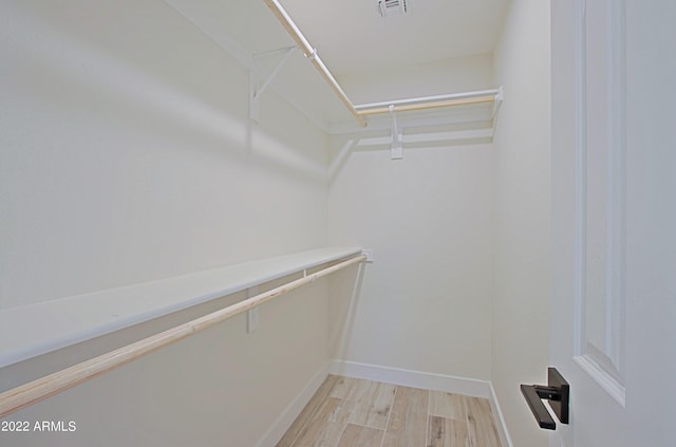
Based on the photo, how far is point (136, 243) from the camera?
3.00 ft

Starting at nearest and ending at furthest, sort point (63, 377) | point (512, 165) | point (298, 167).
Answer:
point (63, 377), point (512, 165), point (298, 167)

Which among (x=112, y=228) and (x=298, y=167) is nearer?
(x=112, y=228)

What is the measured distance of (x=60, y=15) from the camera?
2.40 ft

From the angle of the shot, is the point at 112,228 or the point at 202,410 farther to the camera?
the point at 202,410

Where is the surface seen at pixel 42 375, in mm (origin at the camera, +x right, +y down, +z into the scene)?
(-655, 338, 668)

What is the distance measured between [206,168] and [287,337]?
43.7 inches

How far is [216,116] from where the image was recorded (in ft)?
4.03

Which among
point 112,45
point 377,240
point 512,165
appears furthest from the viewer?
point 377,240

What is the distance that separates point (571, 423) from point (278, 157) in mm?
1576

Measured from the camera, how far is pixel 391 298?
229 cm

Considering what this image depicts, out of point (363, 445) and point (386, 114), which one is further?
point (386, 114)

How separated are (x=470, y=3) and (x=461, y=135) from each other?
0.78 m

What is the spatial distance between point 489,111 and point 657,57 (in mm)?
1928

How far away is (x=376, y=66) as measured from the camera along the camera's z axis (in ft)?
7.37

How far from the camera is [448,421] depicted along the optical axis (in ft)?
6.04

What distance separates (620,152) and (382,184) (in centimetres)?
191

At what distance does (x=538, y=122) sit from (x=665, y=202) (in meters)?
0.93

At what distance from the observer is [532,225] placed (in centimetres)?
117

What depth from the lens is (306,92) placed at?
1.82 m

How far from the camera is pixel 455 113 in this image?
2111 mm

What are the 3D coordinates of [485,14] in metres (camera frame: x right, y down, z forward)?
(0.82, -1.16, 1.67)

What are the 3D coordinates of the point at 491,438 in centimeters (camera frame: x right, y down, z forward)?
(87, 121, 170)
